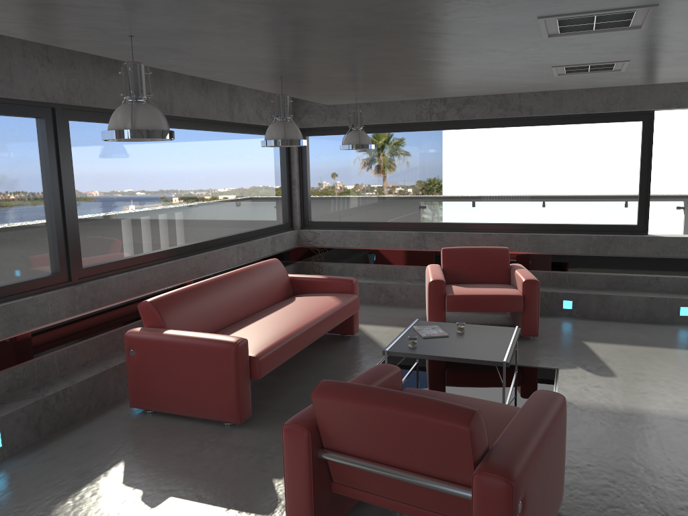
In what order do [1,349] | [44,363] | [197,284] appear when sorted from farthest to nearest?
1. [197,284]
2. [44,363]
3. [1,349]

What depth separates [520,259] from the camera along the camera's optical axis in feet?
25.6

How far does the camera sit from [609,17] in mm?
3217

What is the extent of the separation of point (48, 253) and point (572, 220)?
19.9 feet

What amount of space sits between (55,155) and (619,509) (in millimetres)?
4724

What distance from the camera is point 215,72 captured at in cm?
458

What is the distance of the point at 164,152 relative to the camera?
6.22 m

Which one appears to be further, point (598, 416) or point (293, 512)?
point (598, 416)

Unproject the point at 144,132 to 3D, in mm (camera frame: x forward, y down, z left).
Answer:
(3184, -670, 1068)

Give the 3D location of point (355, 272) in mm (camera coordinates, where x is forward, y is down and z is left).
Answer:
(8676, 210, -171)

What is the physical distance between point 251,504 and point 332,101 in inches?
186

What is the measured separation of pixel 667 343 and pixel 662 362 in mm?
669

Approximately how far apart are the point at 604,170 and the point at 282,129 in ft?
15.0

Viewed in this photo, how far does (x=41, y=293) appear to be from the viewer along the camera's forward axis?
4712 millimetres

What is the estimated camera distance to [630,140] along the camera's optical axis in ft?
23.9

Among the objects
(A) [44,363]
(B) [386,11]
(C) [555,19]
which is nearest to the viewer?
(B) [386,11]

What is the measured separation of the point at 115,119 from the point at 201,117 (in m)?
3.43

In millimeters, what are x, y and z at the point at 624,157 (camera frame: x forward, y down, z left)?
(7344, -1238, -3457)

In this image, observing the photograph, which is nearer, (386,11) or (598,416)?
(386,11)

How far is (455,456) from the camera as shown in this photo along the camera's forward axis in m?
2.54

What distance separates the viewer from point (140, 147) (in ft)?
19.3

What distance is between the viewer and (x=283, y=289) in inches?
259

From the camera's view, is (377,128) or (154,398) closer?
(154,398)
